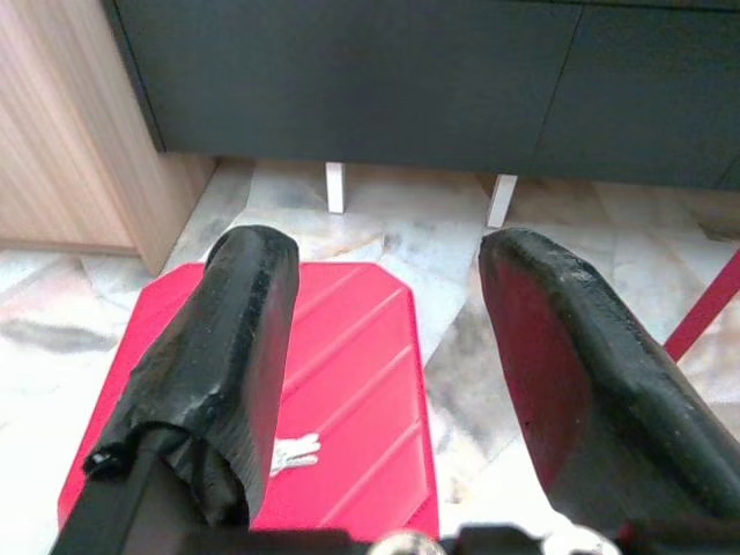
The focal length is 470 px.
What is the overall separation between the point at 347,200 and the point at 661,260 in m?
0.764

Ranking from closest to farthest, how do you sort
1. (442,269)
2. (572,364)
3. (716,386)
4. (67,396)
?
(572,364), (716,386), (67,396), (442,269)

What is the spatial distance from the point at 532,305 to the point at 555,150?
3.030 ft

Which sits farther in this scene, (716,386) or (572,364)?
(716,386)

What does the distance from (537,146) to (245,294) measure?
3.059ft

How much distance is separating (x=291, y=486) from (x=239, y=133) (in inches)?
30.25

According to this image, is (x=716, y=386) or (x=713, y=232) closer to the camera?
(x=716, y=386)

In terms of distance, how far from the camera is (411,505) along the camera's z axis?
1.062ft

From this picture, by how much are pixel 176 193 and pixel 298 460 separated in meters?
0.887

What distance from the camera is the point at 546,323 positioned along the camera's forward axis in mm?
71

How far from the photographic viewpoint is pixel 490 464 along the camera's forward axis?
77.3 cm

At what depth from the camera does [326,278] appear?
1.521 feet

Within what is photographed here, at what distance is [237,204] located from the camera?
3.950 feet

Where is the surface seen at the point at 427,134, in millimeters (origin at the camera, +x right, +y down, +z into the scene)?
(120, -256, 902)

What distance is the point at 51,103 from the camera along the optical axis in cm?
73.7

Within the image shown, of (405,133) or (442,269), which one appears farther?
(442,269)

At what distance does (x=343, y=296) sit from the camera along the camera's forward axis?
1.471 ft

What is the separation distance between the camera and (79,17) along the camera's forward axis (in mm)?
742

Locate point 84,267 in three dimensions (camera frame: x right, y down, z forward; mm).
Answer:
(-624, 1, 1046)

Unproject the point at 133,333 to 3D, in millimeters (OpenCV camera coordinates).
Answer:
(-206, 59, 416)

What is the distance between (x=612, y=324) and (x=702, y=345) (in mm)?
315

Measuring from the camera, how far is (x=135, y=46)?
0.830 metres

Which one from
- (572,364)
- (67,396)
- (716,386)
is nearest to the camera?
(572,364)
